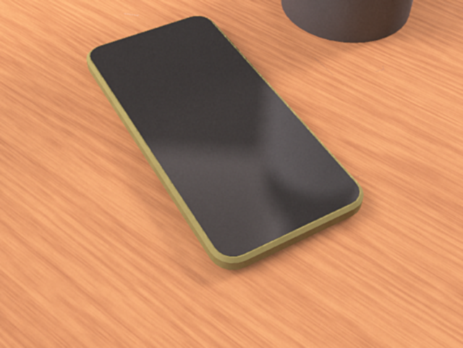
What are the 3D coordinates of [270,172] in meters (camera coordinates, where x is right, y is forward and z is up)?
(0.017, 0.286, 0.001)

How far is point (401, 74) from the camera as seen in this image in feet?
1.13

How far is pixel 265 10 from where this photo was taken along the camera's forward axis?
0.38 metres

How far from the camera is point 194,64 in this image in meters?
0.33

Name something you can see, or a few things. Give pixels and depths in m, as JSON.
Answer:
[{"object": "phone", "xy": [223, 141], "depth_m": 0.298}]

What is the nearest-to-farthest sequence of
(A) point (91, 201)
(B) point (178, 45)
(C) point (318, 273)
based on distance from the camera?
1. (C) point (318, 273)
2. (A) point (91, 201)
3. (B) point (178, 45)

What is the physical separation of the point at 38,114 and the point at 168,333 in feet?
0.45

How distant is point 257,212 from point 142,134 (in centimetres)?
6.8

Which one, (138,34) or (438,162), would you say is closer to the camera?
(438,162)

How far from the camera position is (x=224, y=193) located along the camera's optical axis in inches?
10.94

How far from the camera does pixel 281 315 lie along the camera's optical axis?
0.820 ft

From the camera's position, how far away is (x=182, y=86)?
1.057ft

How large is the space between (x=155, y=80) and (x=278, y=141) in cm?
7.2

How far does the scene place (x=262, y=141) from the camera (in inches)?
11.76

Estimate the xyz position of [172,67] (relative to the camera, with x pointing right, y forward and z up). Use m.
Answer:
(-0.030, 0.331, 0.054)

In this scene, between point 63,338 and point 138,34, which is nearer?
point 63,338

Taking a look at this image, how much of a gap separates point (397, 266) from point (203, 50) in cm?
15.2

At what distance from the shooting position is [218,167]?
288 millimetres
